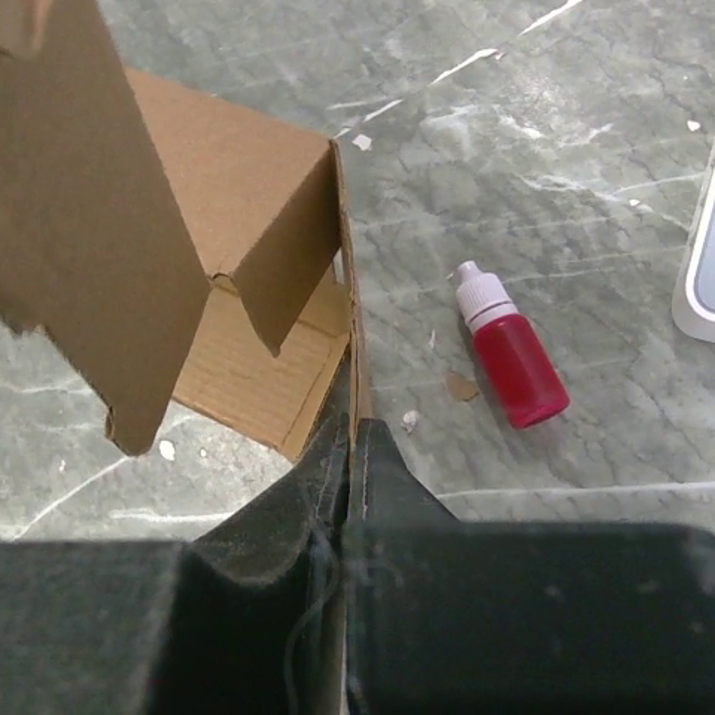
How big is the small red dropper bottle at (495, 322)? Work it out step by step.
Actual size ≈ 6.0 cm
Endpoints: (465, 262), (544, 419)
Apparent size = √((544 - 465)² + (419 - 262)²) = 176 px
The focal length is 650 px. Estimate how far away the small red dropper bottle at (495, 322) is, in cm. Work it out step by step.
Distance from the camera = focal length × actual size / apparent size = 650 × 6.0 / 176 = 22.2 cm
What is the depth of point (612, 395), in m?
0.215
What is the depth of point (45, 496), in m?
0.254
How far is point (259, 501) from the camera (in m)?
0.096
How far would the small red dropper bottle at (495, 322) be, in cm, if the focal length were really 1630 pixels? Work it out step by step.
Distance from the camera = focal length × actual size / apparent size = 1630 × 6.0 / 176 = 55.6 cm
